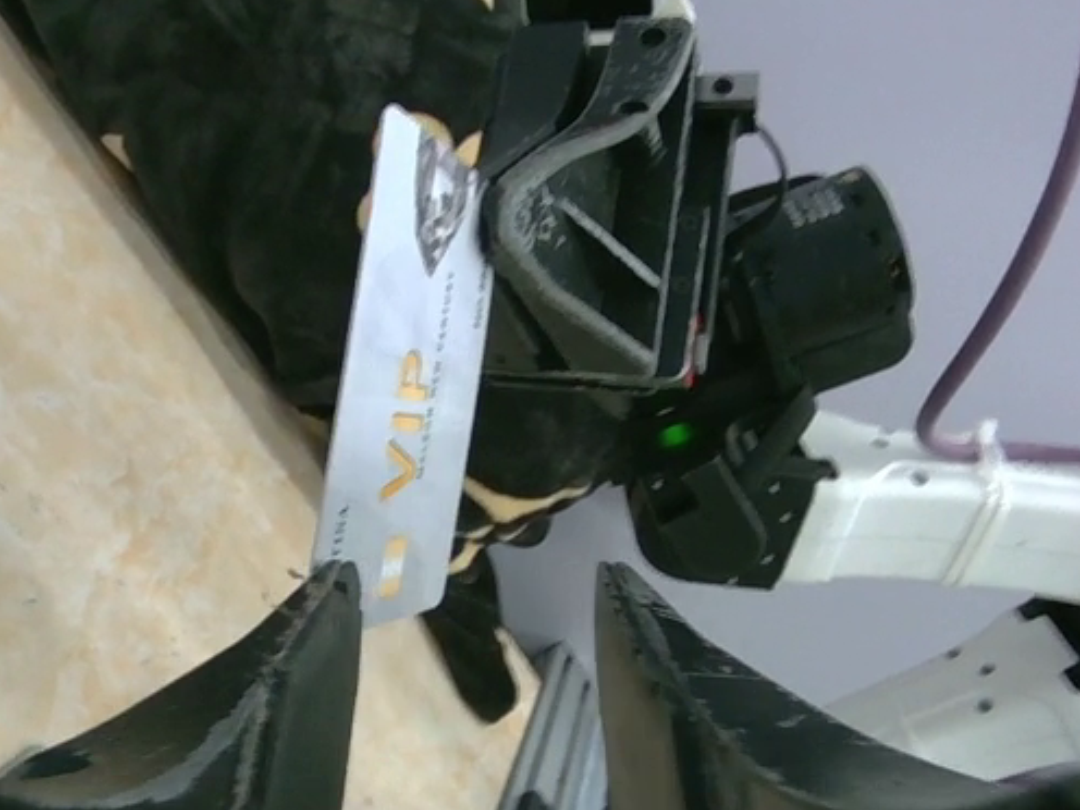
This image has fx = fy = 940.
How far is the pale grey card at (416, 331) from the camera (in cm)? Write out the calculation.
Real span ≈ 8.3 cm
Endpoints: (373, 624), (445, 142)
Span in pixels = √((445 - 373)² + (624 - 142)²) = 487 px
Depth = focal length · real span / span in pixels = 940 · 8.3 / 487 = 16.0 cm
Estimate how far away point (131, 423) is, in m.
0.512
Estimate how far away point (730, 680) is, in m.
0.097
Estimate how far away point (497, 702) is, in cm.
66.7
